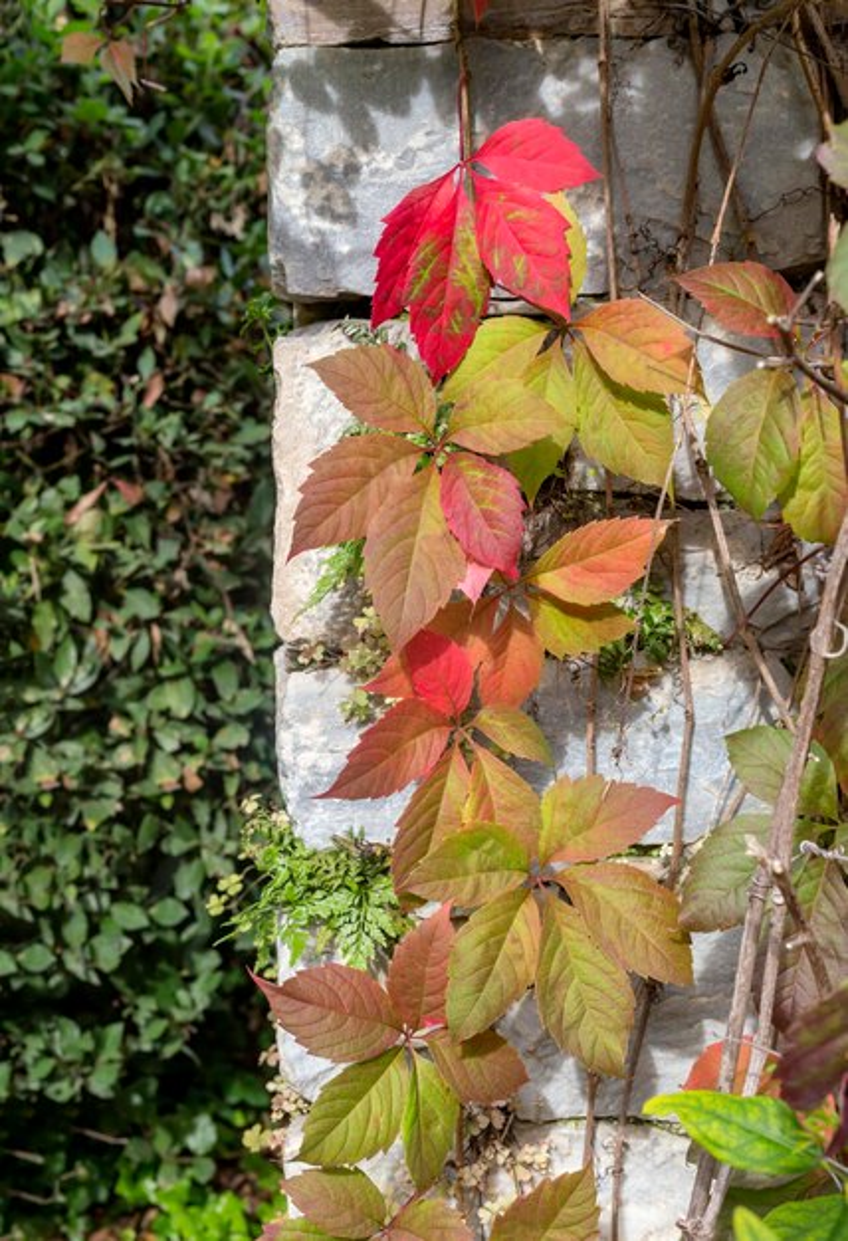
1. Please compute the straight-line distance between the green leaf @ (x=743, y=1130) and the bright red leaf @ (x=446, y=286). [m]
0.406 m
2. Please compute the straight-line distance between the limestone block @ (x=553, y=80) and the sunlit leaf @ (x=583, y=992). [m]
0.459 m
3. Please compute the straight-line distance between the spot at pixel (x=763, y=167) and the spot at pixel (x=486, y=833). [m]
0.372 m
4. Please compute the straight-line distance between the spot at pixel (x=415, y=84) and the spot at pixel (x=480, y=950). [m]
0.443 m
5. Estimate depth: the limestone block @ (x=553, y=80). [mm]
893 mm
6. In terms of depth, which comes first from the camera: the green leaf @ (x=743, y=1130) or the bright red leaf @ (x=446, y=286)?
The green leaf
